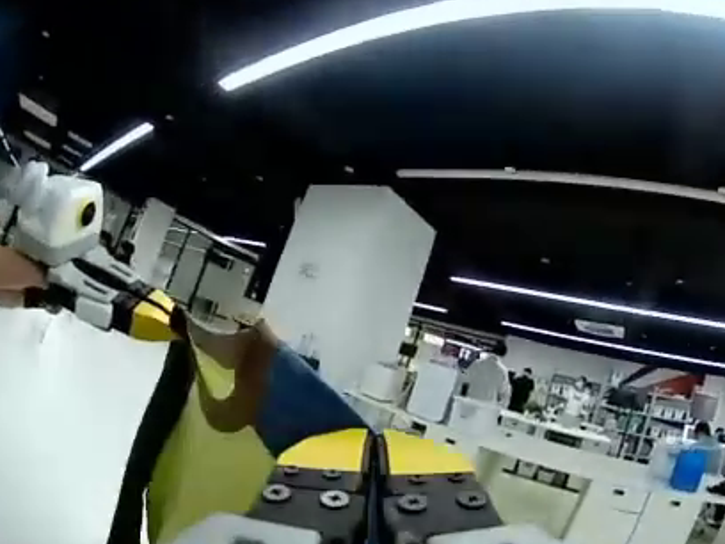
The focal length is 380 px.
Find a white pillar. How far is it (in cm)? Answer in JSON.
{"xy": [358, 248], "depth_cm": 320.2}
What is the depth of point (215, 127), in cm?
351.6
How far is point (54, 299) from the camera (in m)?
0.225
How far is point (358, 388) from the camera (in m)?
2.862
